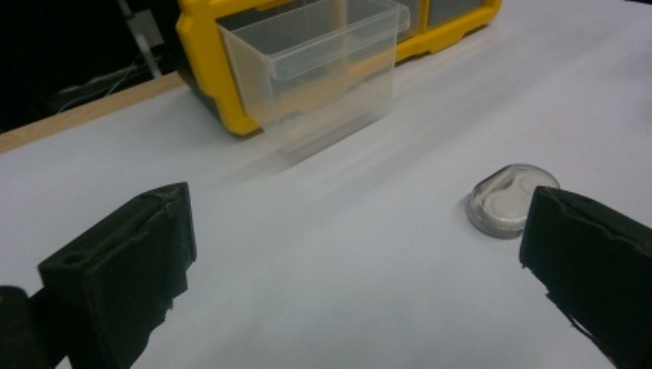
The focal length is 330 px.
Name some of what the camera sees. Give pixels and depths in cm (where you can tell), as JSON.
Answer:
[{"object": "wooden strip", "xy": [77, 116], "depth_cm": 41.0}, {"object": "small round clear case", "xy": [508, 200]}]

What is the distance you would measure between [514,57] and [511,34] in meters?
0.065

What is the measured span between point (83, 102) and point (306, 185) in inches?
71.64

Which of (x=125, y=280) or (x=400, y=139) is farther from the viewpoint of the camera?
(x=400, y=139)

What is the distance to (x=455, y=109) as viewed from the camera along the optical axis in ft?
1.066

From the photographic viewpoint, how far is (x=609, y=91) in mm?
322

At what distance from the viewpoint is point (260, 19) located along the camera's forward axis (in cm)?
27.0

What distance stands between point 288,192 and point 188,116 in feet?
0.569

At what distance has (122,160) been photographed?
0.318 m

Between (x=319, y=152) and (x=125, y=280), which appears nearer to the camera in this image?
(x=125, y=280)

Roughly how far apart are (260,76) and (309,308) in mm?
154

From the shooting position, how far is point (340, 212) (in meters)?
0.249

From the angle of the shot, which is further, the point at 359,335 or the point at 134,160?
the point at 134,160

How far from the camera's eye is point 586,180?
0.811ft

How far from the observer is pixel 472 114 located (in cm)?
31.7

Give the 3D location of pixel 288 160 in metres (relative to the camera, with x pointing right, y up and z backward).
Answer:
(-0.033, 0.021, -0.296)

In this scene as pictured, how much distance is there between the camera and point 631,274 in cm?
6.2

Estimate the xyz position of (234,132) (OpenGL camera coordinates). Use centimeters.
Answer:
(-8.5, 4.8, -30.8)
